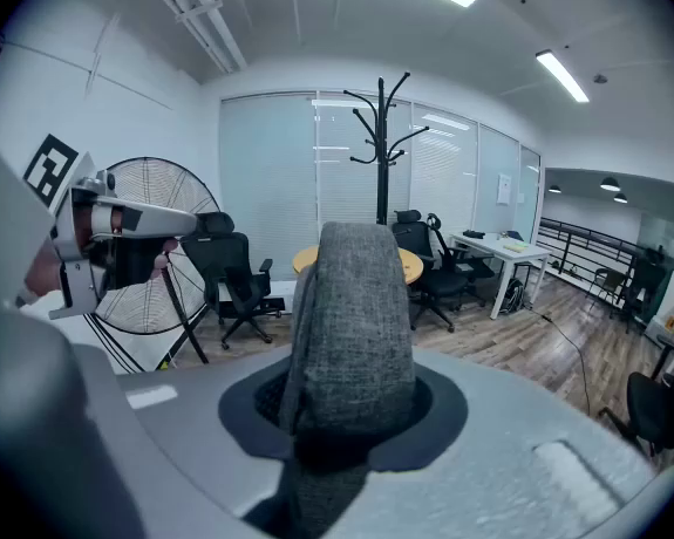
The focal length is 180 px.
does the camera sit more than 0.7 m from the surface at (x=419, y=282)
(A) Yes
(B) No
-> (A)
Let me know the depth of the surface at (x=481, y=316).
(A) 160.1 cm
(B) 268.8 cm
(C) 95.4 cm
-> (A)
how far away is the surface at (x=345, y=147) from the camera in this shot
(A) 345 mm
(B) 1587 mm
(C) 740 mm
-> (B)
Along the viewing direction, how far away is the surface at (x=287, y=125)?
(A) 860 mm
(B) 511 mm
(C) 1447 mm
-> (C)
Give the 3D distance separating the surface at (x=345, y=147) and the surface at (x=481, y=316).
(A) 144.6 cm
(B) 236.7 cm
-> (B)
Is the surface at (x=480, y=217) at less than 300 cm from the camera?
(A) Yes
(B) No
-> (A)
